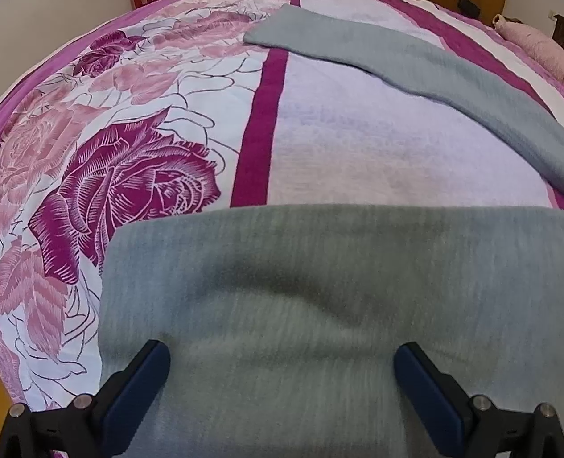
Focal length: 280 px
(1) Does the surface at (274, 394) or the surface at (450, 67) sit farther from the camera?
Solution: I think the surface at (450, 67).
(2) Say which is more distant from the camera: the surface at (248, 126) or the surface at (141, 229).
Solution: Probably the surface at (248, 126).
(3) Work out how far the surface at (151, 364) is from the camera's viewpoint. In cm, please.
Solution: Roughly 7.8 cm from the viewpoint.
(4) Tell me the distance between the camera and the surface at (203, 428). In cm, please.
Solution: Looks like 7.4 cm.
(5) Estimate the distance between the camera and the surface at (318, 250). In cm, please.
Solution: That's 9.9 cm.
